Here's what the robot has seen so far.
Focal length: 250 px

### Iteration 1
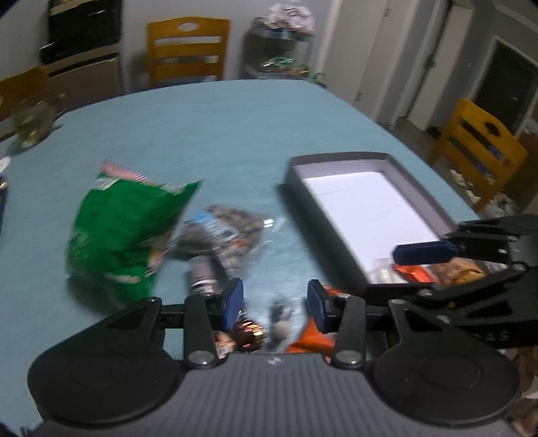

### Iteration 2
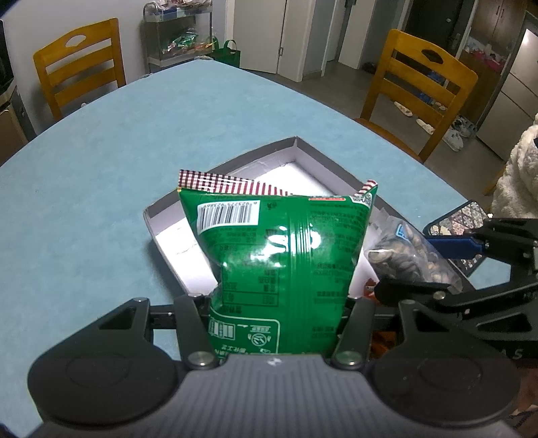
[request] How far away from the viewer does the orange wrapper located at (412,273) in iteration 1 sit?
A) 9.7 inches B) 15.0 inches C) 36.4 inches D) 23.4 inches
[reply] A
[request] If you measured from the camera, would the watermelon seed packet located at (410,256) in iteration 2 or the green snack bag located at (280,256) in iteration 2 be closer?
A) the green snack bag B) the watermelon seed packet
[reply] A
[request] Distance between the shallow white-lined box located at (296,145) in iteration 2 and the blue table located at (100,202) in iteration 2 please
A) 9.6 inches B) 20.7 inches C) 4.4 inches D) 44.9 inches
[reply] A
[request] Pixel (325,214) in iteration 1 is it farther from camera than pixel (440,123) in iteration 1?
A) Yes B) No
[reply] B
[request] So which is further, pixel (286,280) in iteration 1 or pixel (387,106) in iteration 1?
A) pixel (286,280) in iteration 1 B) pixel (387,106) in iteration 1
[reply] B
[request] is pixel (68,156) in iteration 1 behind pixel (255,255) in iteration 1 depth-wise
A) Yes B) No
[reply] A
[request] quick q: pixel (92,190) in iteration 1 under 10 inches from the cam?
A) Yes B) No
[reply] A
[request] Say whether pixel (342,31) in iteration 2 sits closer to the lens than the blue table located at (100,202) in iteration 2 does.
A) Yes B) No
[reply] B
